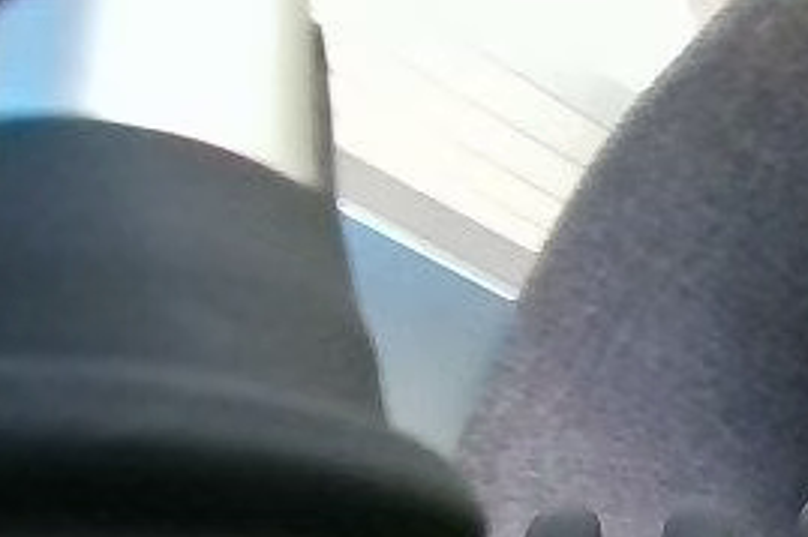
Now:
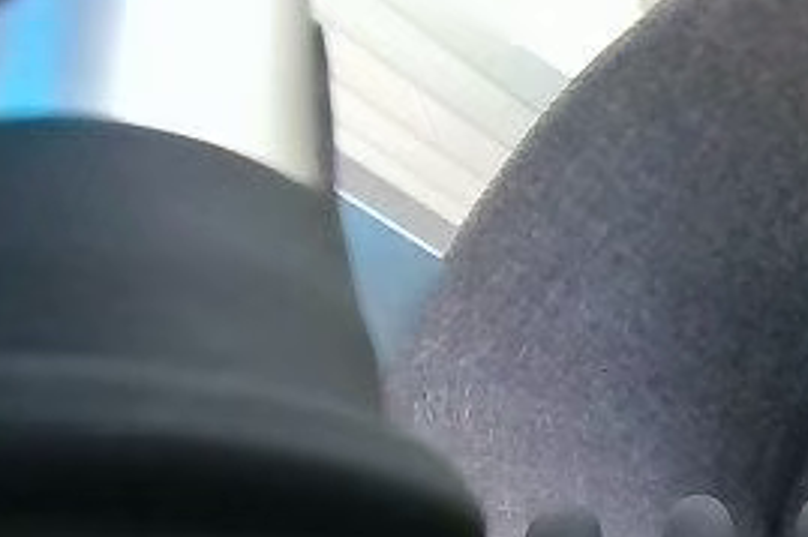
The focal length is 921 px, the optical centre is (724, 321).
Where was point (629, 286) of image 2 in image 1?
[694, 319]
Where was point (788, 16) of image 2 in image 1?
out of view
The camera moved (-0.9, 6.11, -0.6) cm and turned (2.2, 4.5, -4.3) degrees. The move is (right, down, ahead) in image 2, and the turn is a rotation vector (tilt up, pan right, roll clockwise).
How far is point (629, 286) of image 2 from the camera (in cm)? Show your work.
Match in image 1: (694, 319)
Lens distortion: small
Without the rotation = (694, 319) rotated by (-2.2, -4.5, 4.3) degrees = (620, 349)
Disparity in y = 349 − 286 = 63 px
Pixels from centre = 349 − 321 = 28 px
Depth = (focal length × move down − pixels from centre × move ahead) ÷ disparity = (921 × 6.11 − 28 × (-0.6)) ÷ 63 = (5627.31 − (-16.8)) ÷ 63 = 5644.11 ÷ 63 = 89.6 cm
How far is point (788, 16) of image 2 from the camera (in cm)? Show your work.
Match in image 1: out of view, so can't triangulate
Estimated depth ≈ 81.7 cm
